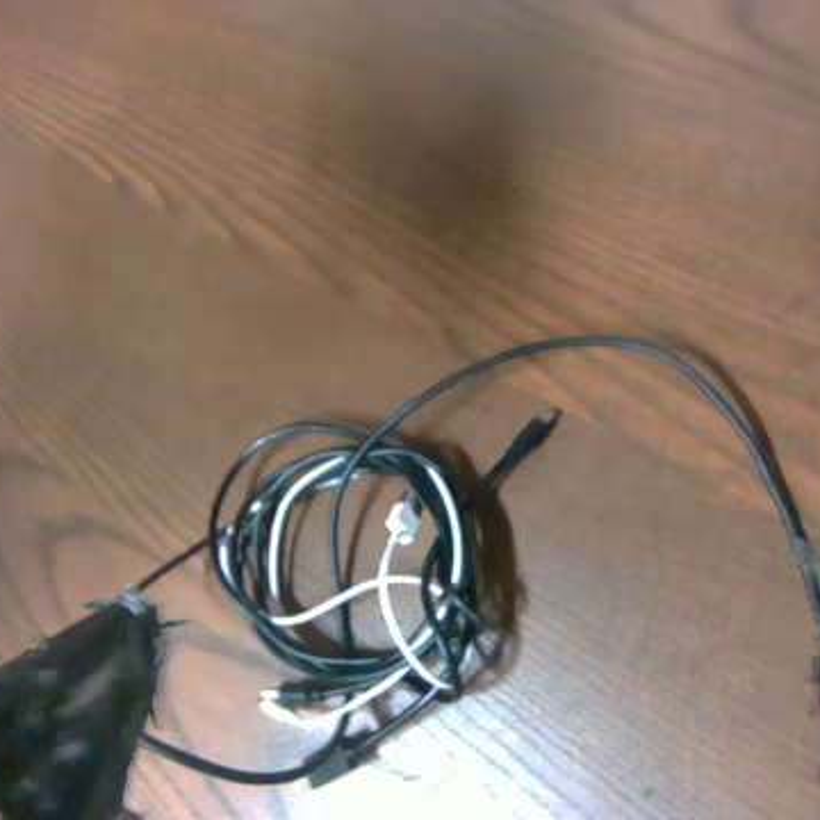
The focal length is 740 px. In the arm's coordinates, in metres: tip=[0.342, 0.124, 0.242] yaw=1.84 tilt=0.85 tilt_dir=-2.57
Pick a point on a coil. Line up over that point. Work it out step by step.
Coil: pixel (354, 559)
Going straight down, the gripper lands at: (658, 691)
Offset right in the picture: about -0.148 m
Offset up in the picture: about 0.065 m
Picture right, in the arm's axes = (cos(yaw), sin(yaw)) = (cos(1.84), sin(1.84)) = (-0.266, 0.964)
Picture up, in the arm's axes = (-sin(yaw), cos(yaw)) = (-0.964, -0.266)
Move = offset right * picture right + offset up * picture up = -0.148 * (-0.266, 0.964) + 0.065 * (-0.964, -0.266) = (-0.023, -0.160) m
Goal = tip + move = (0.342, 0.124) + (-0.023, -0.160) = (0.319, -0.036) m
Length of the move = sqrt((-0.023)^2 + (-0.160)^2) = 0.162 m
Lined up already (within 0.02 m)? 0.162 >= 0.02, so no
